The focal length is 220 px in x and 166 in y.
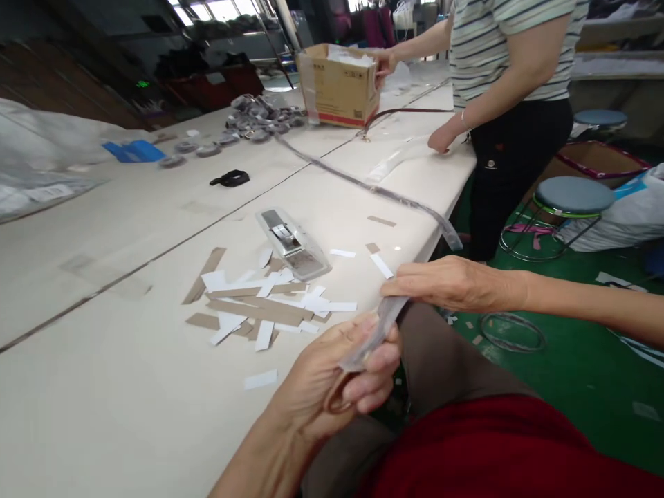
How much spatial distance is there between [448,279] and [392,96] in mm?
1581

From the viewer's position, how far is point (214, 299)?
1.722ft

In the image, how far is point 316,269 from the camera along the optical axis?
46.3 cm

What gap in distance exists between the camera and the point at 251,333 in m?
0.444

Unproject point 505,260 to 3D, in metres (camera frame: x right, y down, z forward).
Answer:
(0.943, 0.088, 1.027)

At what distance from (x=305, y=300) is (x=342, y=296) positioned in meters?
0.072

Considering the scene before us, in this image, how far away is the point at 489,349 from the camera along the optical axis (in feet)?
2.775

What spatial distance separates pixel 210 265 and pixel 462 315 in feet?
3.372

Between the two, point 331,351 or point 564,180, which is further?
point 564,180

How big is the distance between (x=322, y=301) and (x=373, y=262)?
14.0 cm

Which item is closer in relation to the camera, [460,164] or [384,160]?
[460,164]

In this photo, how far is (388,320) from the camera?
176 mm

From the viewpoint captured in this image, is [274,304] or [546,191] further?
[546,191]

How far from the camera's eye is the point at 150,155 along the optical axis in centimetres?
119.8

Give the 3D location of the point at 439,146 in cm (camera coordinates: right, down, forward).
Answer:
(32.0, -41.5, 60.6)

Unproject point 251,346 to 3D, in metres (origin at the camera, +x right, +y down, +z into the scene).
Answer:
(-0.125, 0.214, 0.424)

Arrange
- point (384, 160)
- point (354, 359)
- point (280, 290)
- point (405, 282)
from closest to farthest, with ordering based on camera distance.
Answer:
point (354, 359), point (405, 282), point (280, 290), point (384, 160)

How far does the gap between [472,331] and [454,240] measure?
73.4 cm

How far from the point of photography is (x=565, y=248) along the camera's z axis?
96.7 cm

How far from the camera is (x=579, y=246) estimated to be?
924 millimetres

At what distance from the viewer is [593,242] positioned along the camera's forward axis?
858 millimetres

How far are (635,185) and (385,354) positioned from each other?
142.6 centimetres

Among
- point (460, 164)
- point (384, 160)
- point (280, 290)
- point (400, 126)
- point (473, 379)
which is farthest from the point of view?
point (400, 126)
